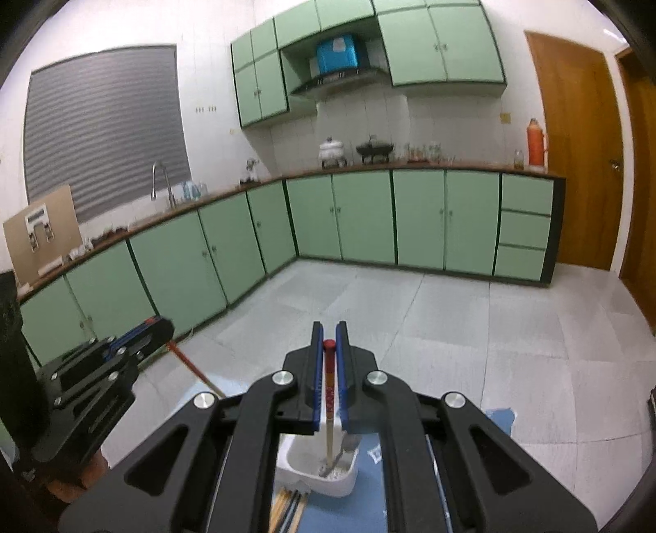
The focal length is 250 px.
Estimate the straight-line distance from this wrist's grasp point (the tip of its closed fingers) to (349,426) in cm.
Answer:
6.2

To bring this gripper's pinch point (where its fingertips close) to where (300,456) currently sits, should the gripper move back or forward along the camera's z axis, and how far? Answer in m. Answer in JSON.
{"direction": "forward", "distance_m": 0.097}

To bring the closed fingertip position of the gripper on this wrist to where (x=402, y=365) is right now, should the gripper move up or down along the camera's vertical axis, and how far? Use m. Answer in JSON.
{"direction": "down", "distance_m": 0.405}

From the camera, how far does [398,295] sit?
1.567m

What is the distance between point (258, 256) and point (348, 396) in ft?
6.261

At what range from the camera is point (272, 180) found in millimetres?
1938

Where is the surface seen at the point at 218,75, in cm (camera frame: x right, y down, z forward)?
(-108.2, -187.8, 173.5)

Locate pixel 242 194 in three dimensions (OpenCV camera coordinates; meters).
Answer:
(-0.627, -0.531, 1.684)

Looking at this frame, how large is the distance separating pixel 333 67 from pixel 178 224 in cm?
167.8

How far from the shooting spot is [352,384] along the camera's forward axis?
81mm

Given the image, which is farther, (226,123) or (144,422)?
(226,123)

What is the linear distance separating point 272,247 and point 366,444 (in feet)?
6.048

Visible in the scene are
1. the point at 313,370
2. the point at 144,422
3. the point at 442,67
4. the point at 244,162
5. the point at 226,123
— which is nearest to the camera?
the point at 313,370

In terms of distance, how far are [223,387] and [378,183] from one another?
1.552 metres

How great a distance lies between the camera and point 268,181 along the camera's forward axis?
1900 mm

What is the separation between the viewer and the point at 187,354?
4.201 ft

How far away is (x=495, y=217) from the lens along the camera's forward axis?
1.301m

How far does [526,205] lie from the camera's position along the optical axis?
1149mm

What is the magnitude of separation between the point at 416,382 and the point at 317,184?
1542 mm

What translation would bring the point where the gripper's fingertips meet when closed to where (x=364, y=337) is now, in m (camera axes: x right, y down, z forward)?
(0.180, 0.326, 1.144)

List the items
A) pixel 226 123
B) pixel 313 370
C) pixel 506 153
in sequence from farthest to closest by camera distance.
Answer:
1. pixel 226 123
2. pixel 506 153
3. pixel 313 370

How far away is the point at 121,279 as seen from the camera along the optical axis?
101.9 centimetres

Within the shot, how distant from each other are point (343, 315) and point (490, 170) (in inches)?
49.66

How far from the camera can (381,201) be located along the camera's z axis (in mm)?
1681

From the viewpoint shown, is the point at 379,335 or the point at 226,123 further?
the point at 226,123

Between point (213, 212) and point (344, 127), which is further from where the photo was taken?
point (344, 127)

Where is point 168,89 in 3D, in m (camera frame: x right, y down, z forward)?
(-1.361, -1.511, 1.386)
